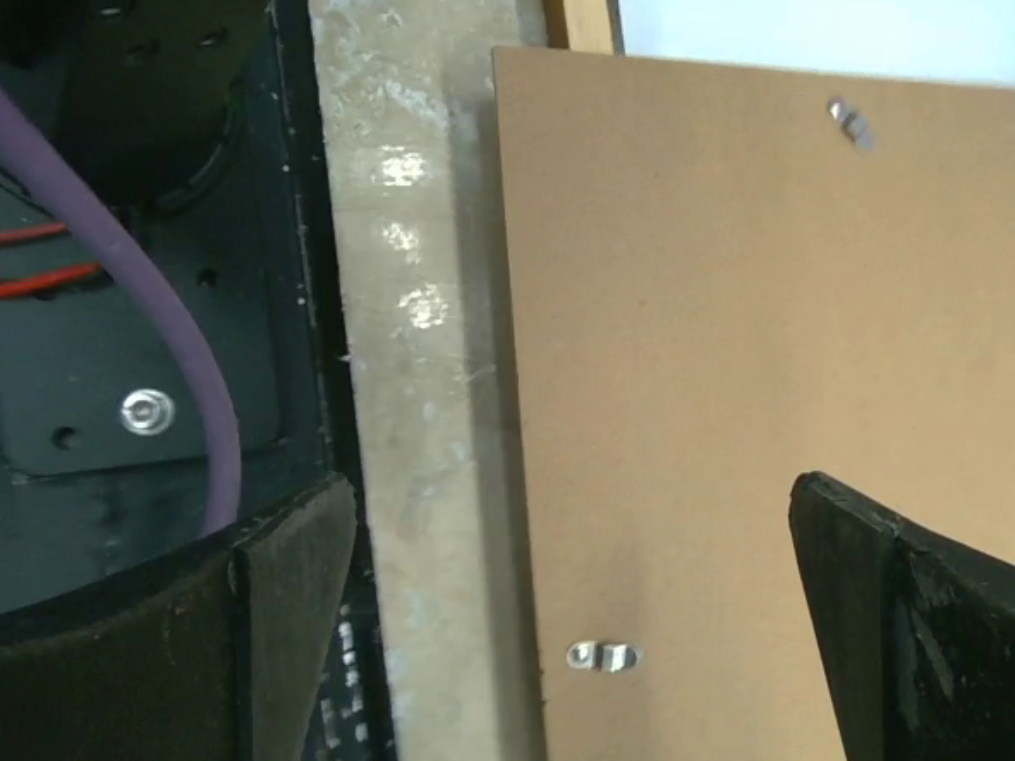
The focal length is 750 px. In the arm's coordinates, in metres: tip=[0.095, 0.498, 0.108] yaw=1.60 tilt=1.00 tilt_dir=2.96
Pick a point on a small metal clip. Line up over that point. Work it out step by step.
Small metal clip: at (610, 657)
Going straight down, the gripper lands at: (482, 477)
Error right in the image ~ 0.041 m
Error up in the image ~ -0.058 m
Image right, in the arm's axes = (cos(yaw), sin(yaw)) = (cos(1.60), sin(1.60)) = (-0.029, 1.000)
Image up, in the arm's axes = (-sin(yaw), cos(yaw)) = (-1.000, -0.029)
Move = error right * image right + error up * image up = 0.041 * (-0.029, 1.000) + (-0.058) * (-1.000, -0.029) = (0.057, 0.043) m
Target = tip + move = (0.095, 0.498) + (0.057, 0.043) = (0.152, 0.541) m
Length of the move = sqrt(0.057**2 + 0.043**2) = 0.071 m
Lined up to begin with (within 0.02 m)? 0.071 >= 0.02, so no
